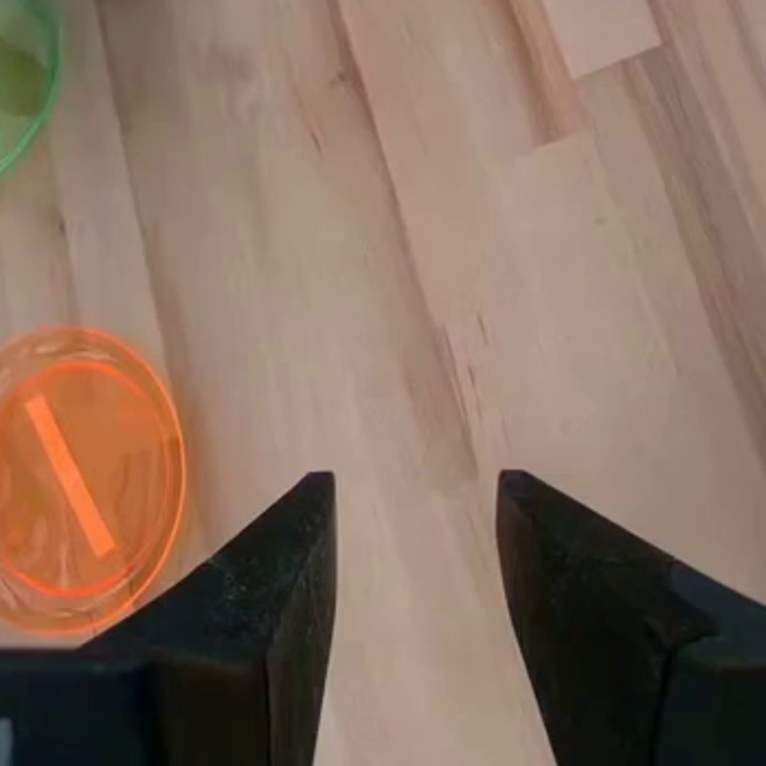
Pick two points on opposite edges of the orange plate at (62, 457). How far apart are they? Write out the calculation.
True size ≈ 16.1 cm
Edge pixels: (59, 328), (59, 633)
Size in the image = 633 - 328 = 305 px
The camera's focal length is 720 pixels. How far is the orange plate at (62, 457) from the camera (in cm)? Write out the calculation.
Depth = focal length * true size / size in the image = 720 * 16.1 / 305 = 38.0 cm
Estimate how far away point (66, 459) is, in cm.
37.9
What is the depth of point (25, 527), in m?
0.381
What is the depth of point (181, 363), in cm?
36.8
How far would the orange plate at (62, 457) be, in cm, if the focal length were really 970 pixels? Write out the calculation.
Depth = focal length * true size / size in the image = 970 * 16.1 / 305 = 51.2 cm
